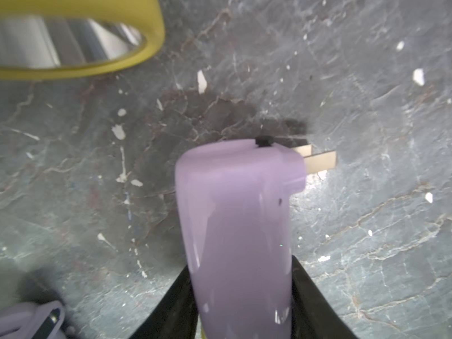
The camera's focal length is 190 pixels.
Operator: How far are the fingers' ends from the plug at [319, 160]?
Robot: The distance separating the plug at [319, 160] from the fingertips is 62 millimetres.
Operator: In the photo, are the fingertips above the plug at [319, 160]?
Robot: No.
